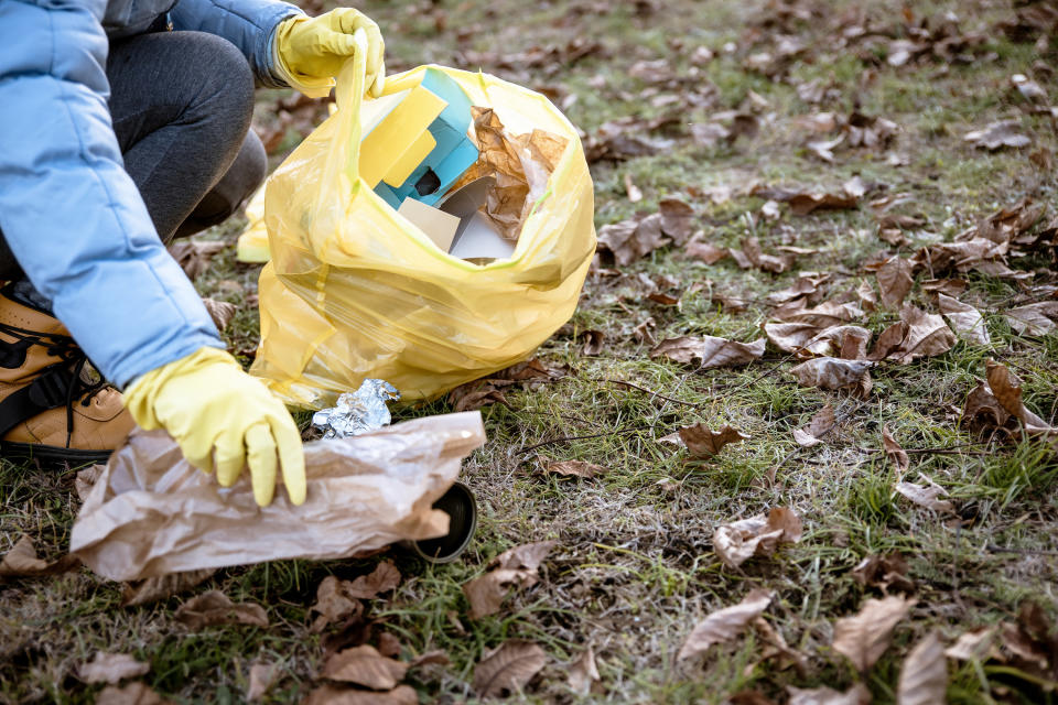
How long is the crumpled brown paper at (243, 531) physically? Approximately 350 millimetres
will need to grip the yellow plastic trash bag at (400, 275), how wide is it Approximately 359 millimetres
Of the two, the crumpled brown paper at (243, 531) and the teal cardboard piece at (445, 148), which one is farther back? The teal cardboard piece
